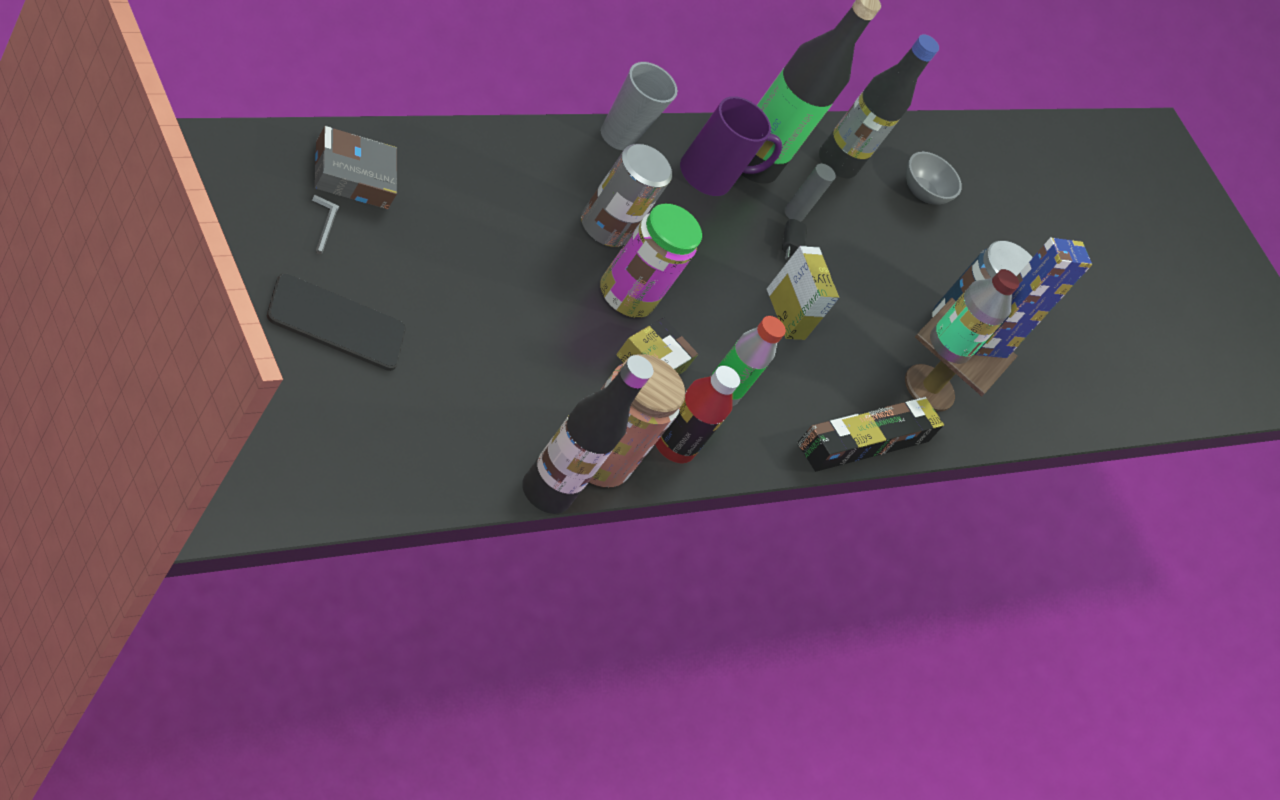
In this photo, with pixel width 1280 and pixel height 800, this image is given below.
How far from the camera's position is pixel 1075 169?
12.124 feet

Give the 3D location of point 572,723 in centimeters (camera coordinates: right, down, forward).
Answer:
(-9.5, 45.7, 368.3)

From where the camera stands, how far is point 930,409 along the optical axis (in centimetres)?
318.2

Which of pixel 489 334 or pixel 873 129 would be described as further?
pixel 873 129

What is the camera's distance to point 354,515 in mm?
2721

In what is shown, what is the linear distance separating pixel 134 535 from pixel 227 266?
335 millimetres

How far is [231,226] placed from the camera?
288.7 cm

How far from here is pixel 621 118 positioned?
322.8cm

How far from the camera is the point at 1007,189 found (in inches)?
141.42

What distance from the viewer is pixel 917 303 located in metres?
3.354

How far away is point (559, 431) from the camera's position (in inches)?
109.89

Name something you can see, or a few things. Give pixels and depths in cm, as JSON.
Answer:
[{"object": "bottle", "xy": [753, 353], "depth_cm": 300.9}, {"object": "box", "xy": [869, 434], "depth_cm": 310.4}]

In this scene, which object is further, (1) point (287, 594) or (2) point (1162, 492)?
(2) point (1162, 492)

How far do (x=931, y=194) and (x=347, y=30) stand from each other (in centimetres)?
129.2

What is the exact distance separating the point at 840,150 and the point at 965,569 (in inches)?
41.76

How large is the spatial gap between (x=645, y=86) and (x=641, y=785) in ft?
3.359

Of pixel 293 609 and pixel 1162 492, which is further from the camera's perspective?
pixel 1162 492

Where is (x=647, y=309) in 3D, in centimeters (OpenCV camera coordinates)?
(0.9, -10.7, 308.2)
